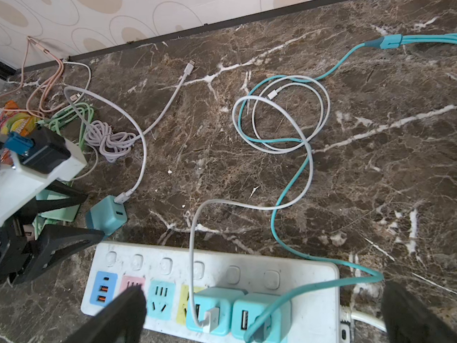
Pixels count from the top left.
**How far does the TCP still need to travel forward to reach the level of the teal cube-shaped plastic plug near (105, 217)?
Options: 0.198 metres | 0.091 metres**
0.198 metres

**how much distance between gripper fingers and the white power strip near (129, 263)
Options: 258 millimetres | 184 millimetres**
258 millimetres

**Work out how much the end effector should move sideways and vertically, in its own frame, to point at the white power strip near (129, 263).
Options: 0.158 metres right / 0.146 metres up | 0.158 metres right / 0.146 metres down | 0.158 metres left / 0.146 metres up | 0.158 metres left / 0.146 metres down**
0.158 metres left / 0.146 metres down

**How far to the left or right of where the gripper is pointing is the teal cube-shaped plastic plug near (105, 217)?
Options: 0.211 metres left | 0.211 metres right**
0.211 metres left

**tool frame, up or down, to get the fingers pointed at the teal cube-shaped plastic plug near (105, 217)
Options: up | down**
down

